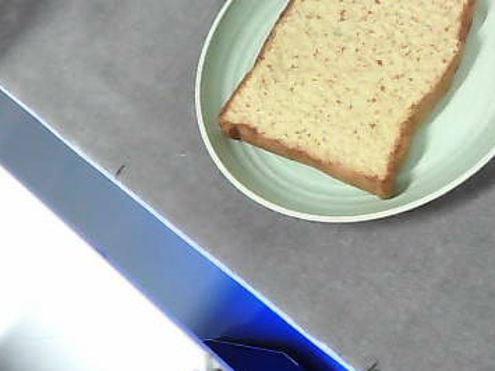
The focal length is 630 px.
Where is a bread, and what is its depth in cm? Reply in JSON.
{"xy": [360, 55], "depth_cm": 35.9}
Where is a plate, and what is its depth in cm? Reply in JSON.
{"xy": [487, 101], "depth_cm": 34.2}
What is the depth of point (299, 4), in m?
0.381
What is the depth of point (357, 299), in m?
0.346
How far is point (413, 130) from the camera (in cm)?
34.6
